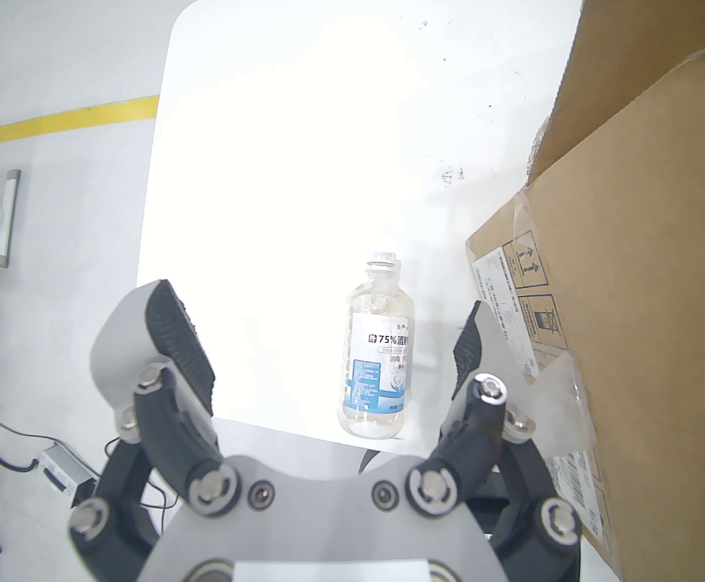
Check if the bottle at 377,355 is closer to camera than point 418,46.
Yes.
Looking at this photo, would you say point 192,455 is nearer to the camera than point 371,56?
Yes.
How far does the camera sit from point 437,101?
Around 33.7 cm.
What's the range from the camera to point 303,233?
Around 35.3 cm.
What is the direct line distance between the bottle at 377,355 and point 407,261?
Around 11.8 cm.
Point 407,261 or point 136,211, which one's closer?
Point 407,261.
